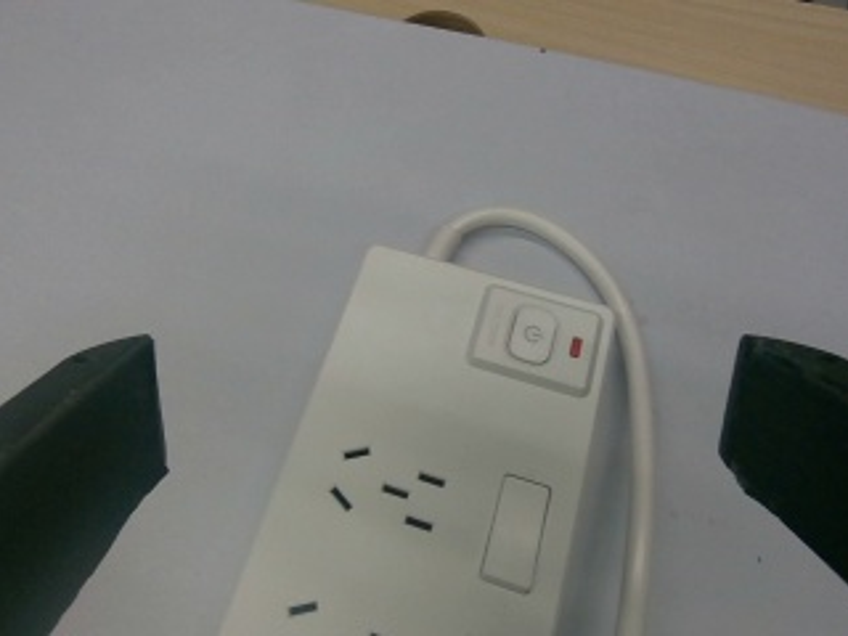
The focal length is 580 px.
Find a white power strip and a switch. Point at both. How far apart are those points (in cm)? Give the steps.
White power strip: pixel (417, 536), depth: about 16.1 cm
Switch: pixel (526, 496), depth: about 16.4 cm
Difference across the image: about 3.3 cm
Depth difference = 16.4 - 16.1 = 0.3 cm
Total distance = sqrt(difference across the image^2 + depth difference^2) = sqrt(3.3^2 + 0.3^2) = 3.3 cm
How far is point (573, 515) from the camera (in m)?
0.162
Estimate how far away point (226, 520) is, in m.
0.188
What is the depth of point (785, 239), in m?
0.221
